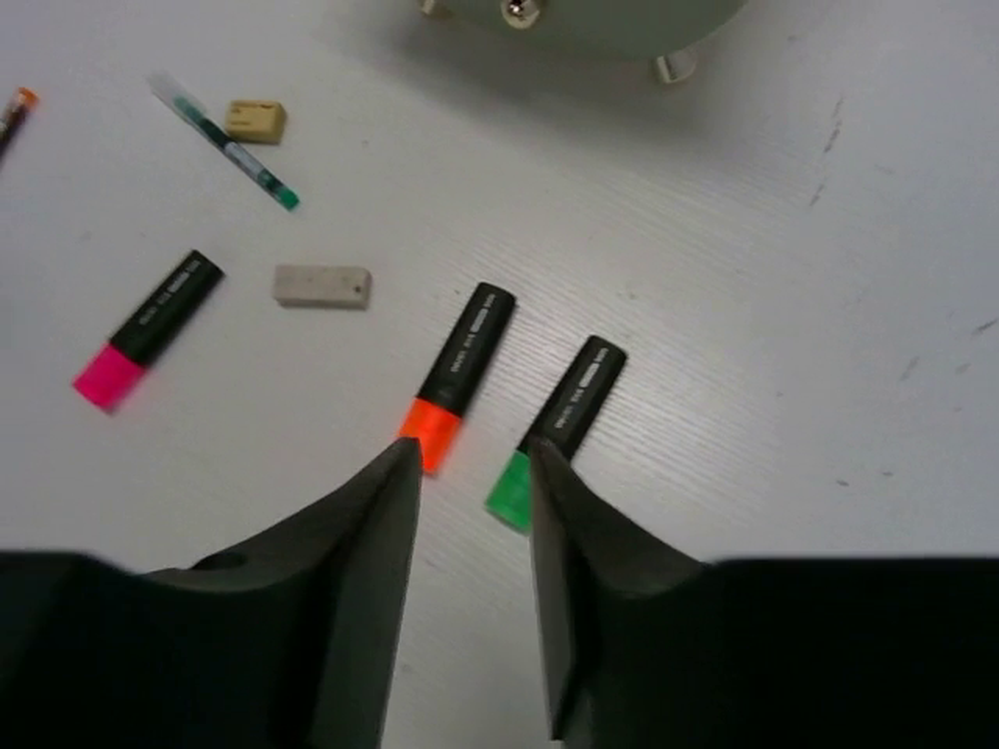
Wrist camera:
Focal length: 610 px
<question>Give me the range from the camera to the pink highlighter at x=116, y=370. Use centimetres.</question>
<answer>34.8 cm from the camera.</answer>
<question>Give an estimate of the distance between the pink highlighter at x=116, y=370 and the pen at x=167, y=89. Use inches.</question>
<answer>7.6 in or so.</answer>
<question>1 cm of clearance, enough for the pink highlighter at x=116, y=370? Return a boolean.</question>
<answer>false</answer>
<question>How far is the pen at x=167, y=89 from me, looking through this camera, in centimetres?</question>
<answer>Around 39.9 cm.</answer>
